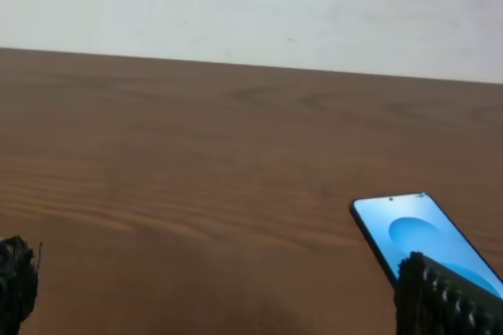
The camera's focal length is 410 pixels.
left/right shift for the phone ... 15 cm to the right.
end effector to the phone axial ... 20 cm.
